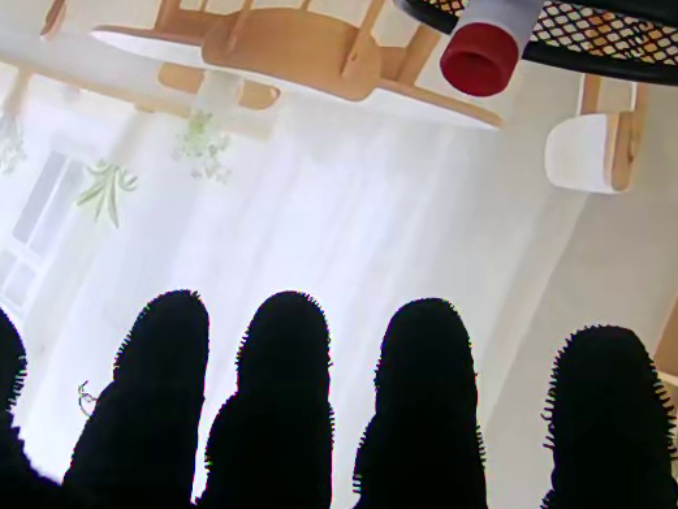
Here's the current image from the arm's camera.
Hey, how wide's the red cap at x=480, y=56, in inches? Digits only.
0.5

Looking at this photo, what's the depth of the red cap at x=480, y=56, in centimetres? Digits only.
14.1

